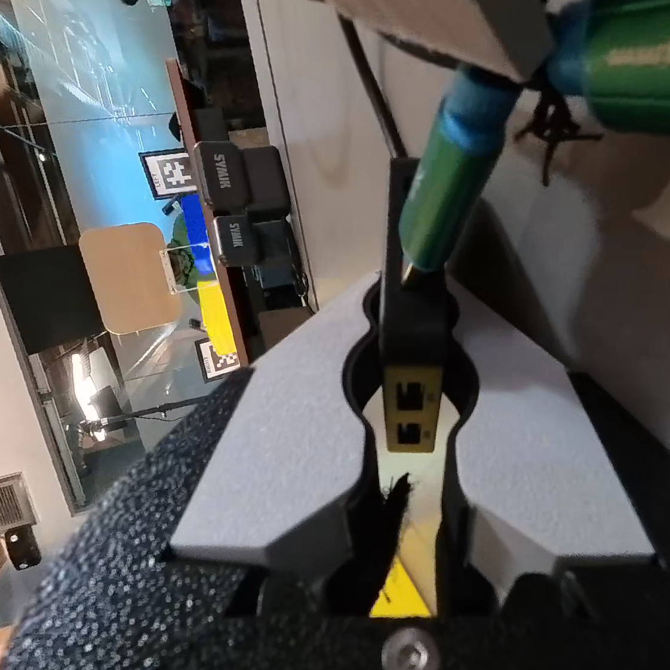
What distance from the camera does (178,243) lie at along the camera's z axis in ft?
5.940

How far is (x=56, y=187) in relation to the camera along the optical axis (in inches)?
146.19

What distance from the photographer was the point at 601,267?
8.0cm

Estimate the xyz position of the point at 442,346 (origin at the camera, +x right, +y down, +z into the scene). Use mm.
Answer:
(22, 2, 92)

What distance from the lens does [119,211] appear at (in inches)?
148.25

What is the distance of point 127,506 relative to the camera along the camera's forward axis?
7.5 centimetres

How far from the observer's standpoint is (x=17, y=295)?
4.971 ft

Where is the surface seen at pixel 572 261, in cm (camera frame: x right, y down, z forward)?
(4.7, -1.4, 8.7)

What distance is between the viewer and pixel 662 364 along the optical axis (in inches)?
2.78

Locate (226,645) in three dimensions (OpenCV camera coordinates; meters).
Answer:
(-0.011, 0.032, 0.054)

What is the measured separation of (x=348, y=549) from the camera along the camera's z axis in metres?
0.074

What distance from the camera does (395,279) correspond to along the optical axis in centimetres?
9.9
